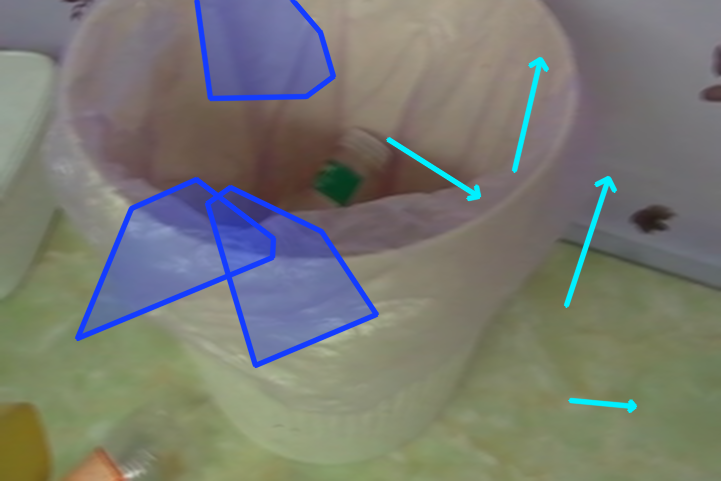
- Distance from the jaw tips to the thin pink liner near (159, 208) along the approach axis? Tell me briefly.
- About 18.3 centimetres along the axis.
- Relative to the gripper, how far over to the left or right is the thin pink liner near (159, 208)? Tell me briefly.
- It comes to 9.2 centimetres left.
